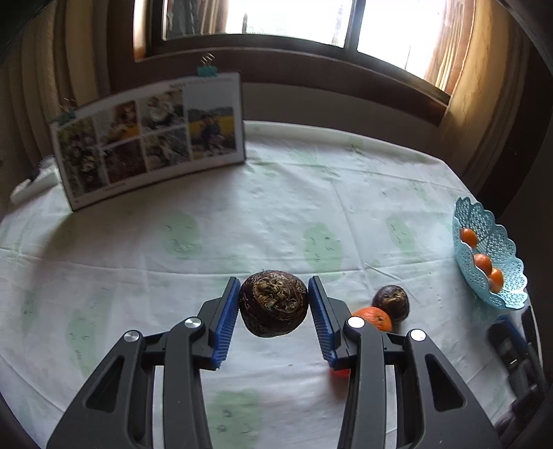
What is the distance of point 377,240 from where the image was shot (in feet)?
0.789

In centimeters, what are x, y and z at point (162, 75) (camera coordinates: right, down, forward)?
(-35.2, -48.1, 46.9)

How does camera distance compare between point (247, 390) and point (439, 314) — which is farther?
point (439, 314)

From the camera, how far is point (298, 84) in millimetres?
552

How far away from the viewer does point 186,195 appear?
10.05 inches

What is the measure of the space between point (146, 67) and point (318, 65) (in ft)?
1.788

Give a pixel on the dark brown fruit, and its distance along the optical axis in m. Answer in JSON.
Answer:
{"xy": [274, 307], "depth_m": 0.104}

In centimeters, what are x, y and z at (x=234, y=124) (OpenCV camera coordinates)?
(-5.7, -15.0, 27.8)

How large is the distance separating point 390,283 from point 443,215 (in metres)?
0.224

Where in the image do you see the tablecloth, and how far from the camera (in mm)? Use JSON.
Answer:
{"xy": [277, 214], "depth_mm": 251}

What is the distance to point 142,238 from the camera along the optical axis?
20.5cm

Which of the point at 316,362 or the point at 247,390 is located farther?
the point at 316,362

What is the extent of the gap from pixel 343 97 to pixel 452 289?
0.649 metres

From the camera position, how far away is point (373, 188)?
0.312 metres

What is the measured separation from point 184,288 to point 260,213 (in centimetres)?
12.1

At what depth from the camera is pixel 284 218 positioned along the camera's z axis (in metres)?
0.248

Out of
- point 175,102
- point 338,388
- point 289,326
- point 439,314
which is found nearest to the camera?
point 289,326

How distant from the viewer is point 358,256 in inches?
8.76

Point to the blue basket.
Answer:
[498, 273]

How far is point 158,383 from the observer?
0.116m
